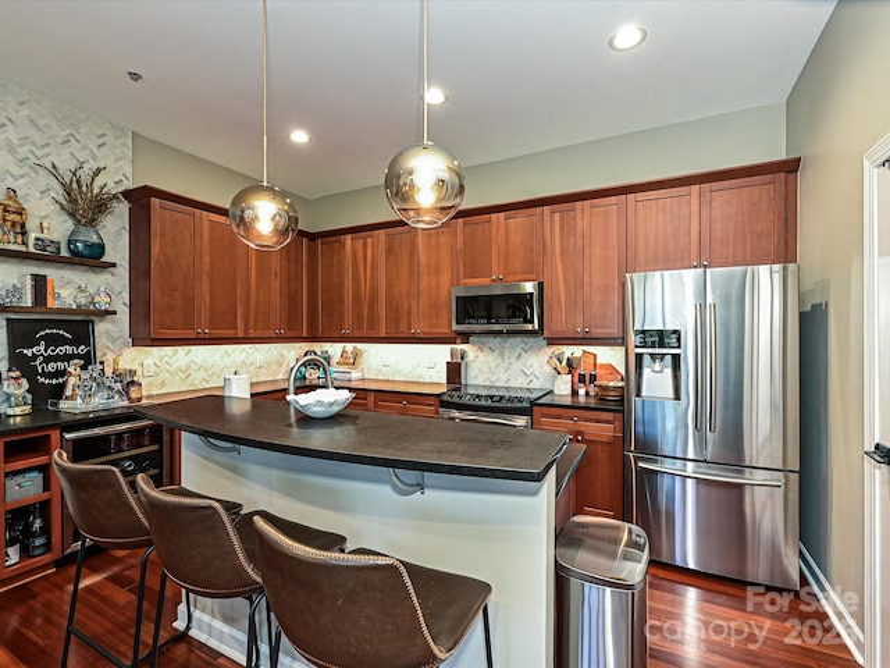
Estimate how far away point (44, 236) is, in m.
3.172
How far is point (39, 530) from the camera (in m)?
2.709
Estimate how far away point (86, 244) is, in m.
3.350
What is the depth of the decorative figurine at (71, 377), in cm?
319.9
